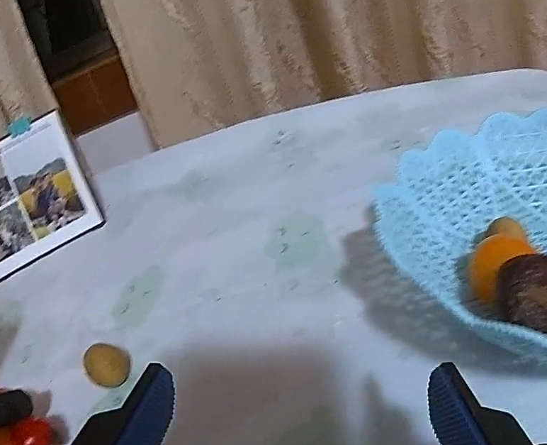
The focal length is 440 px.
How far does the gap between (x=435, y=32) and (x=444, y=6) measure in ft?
0.160

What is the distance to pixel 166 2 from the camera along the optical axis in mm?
663

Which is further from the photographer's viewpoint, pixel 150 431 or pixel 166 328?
pixel 166 328

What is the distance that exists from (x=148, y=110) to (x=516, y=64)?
687mm

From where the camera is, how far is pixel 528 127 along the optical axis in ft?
0.828

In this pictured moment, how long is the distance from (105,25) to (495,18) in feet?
2.668

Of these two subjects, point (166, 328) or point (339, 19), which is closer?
point (166, 328)

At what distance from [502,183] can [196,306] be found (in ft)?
0.705

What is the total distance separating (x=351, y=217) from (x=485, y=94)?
0.283m

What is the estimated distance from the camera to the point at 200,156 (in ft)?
1.677

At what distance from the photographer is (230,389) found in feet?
0.676

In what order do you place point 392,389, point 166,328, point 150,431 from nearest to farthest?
point 150,431 < point 392,389 < point 166,328

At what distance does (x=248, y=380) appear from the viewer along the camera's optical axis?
20.8cm

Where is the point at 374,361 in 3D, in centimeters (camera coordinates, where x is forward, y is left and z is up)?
(19.3, -4.7, -6.5)

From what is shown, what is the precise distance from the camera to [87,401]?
0.227m

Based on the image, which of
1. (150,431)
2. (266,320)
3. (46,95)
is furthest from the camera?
(46,95)

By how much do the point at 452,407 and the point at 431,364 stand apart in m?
0.099

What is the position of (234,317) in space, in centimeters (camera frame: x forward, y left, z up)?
(25.5, 2.3, -5.6)

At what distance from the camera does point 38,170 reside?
1.426 feet

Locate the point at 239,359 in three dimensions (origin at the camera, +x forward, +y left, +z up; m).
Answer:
(0.222, 0.018, -0.072)

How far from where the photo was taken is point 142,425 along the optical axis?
87mm

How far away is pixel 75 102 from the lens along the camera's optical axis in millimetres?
775

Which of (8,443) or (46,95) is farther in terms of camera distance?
(46,95)
